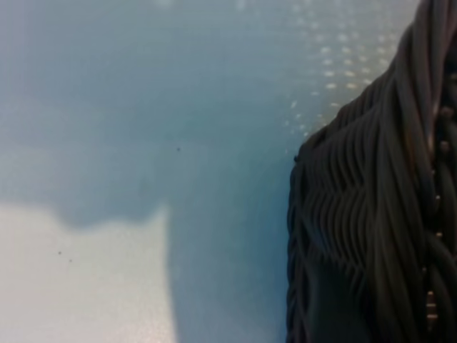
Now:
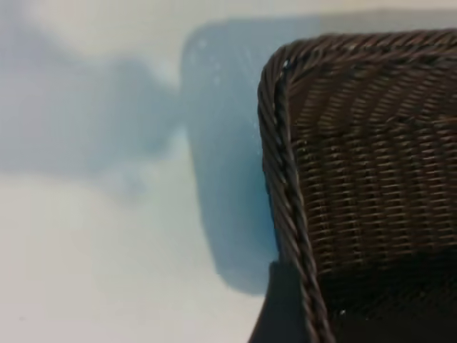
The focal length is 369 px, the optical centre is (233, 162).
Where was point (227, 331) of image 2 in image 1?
out of view
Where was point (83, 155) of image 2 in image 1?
out of view
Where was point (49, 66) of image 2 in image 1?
out of view
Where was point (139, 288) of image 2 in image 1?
out of view
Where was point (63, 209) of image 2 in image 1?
out of view
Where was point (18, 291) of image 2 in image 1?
out of view
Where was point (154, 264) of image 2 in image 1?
out of view
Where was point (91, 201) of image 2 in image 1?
out of view
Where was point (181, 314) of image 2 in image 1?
out of view
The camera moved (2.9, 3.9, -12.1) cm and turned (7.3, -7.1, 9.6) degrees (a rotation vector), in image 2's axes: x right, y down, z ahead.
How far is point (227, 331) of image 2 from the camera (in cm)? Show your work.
In image 1: out of view, so can't triangulate
Depth by eye ≈ 25.5 cm
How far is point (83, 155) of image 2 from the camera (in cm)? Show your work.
In image 1: out of view, so can't triangulate
Depth by eye ≈ 23.4 cm
